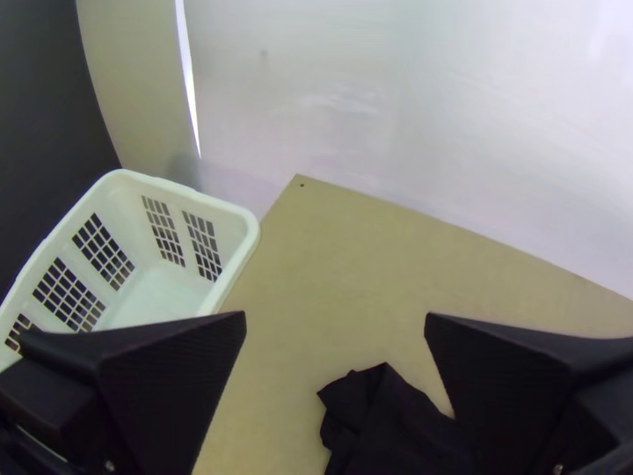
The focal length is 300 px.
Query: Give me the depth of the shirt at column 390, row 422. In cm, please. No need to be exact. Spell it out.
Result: twenty-seven centimetres
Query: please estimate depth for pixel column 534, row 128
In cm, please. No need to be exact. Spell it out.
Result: forty-one centimetres
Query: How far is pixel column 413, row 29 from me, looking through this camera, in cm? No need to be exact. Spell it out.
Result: thirty-nine centimetres
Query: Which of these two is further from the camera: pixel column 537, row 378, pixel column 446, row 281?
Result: pixel column 446, row 281
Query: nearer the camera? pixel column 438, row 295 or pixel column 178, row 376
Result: pixel column 178, row 376
